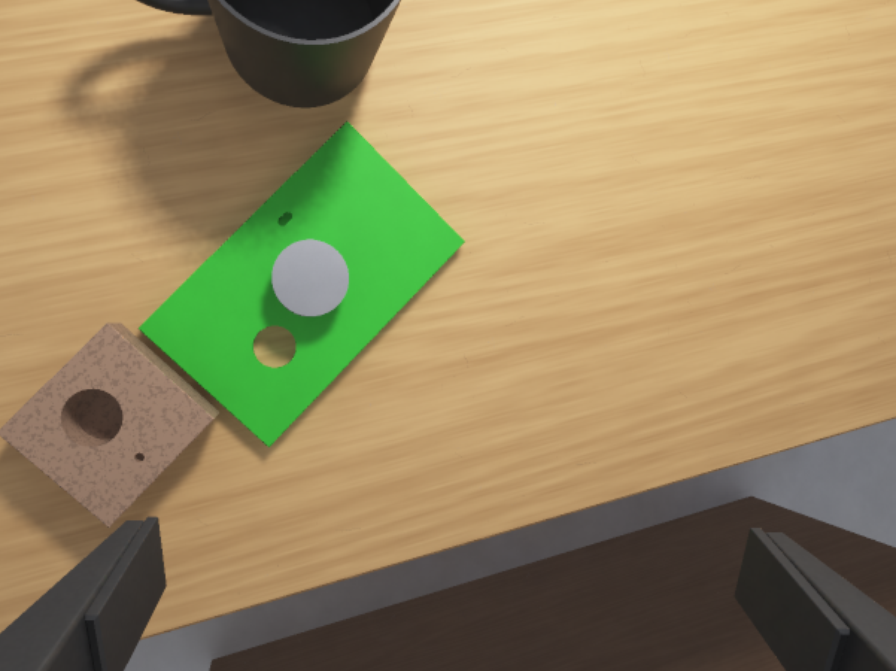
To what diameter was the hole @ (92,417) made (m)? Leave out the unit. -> 0.029
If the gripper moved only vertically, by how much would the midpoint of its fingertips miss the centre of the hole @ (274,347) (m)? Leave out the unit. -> 0.045
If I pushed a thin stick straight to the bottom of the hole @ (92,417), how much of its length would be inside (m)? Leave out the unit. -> 0.023
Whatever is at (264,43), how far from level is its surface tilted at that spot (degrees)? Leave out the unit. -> 87
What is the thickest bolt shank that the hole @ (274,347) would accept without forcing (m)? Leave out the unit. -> 0.024
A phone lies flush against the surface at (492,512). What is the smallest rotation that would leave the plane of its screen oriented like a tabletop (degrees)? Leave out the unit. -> 0
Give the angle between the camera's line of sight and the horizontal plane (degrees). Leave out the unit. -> 76
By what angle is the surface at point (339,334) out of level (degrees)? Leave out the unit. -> 0
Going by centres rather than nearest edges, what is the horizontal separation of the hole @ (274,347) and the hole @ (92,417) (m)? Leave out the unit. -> 0.096
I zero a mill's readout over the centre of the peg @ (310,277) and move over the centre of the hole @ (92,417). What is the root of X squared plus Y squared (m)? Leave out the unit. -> 0.130
